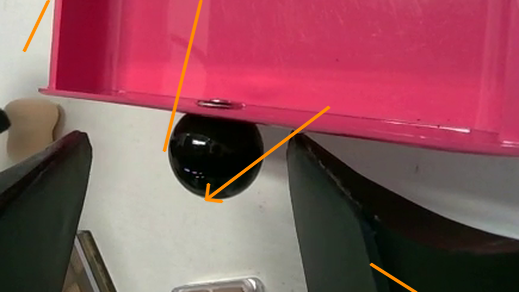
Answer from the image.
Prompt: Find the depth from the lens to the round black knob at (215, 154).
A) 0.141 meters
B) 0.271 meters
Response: A) 0.141 meters

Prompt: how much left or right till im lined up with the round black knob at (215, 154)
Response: 0.009 meters right

